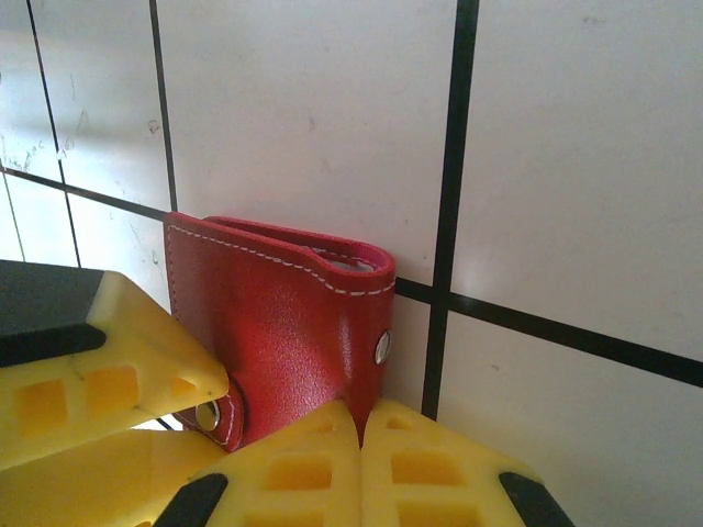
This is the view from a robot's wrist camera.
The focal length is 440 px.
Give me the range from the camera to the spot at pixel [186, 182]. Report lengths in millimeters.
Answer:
137 millimetres
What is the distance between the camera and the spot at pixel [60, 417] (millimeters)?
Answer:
81 millimetres
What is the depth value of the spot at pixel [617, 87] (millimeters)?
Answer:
60 millimetres
